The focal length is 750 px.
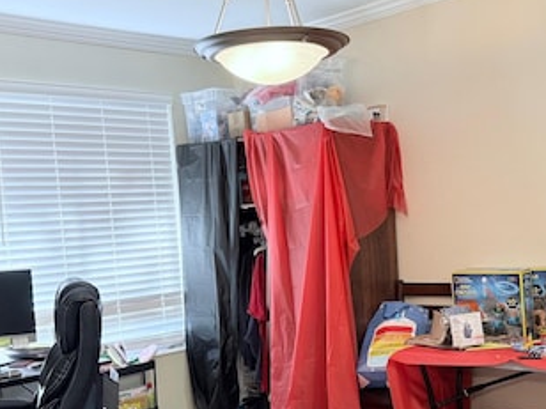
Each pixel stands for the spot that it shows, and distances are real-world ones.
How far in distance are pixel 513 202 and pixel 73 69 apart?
8.27 feet

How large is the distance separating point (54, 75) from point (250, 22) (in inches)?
44.6

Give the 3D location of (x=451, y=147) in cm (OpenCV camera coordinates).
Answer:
(93, -29, 388)

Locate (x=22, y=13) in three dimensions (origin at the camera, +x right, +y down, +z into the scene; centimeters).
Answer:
(-128, -97, 401)

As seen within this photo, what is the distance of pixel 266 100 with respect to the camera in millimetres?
4185

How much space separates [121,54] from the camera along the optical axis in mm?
4556

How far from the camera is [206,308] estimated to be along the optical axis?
4.42 metres

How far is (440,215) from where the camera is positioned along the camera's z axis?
3937 millimetres

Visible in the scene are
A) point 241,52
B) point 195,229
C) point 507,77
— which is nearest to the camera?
point 241,52

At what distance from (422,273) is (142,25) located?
210cm

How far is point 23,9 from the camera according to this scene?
12.9 feet

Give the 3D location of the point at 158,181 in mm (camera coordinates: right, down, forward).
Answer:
(-708, -136, 4720)

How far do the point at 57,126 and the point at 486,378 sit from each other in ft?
8.91

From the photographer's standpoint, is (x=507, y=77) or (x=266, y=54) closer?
(x=266, y=54)

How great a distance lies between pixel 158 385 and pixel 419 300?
165cm

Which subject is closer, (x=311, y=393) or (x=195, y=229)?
(x=311, y=393)

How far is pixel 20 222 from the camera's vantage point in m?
4.08

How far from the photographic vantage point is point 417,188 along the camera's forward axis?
4.03 metres

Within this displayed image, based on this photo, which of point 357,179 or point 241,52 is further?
point 357,179

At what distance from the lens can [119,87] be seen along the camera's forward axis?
453 centimetres

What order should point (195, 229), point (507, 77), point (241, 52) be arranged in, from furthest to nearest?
point (195, 229), point (507, 77), point (241, 52)

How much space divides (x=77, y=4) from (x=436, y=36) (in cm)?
183

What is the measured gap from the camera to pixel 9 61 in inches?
162
